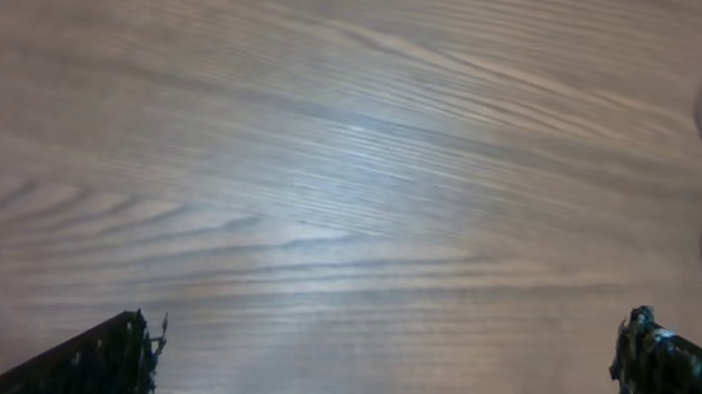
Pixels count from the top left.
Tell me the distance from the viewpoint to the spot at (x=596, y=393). 38.7 centimeters
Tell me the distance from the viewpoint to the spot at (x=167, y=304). 33.7 centimeters
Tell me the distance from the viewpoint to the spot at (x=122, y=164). 34.1 centimeters
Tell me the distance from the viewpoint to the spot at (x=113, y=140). 34.2 centimeters
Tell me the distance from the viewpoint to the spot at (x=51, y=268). 32.7 centimeters
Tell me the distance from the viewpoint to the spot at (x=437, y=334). 36.9 centimeters
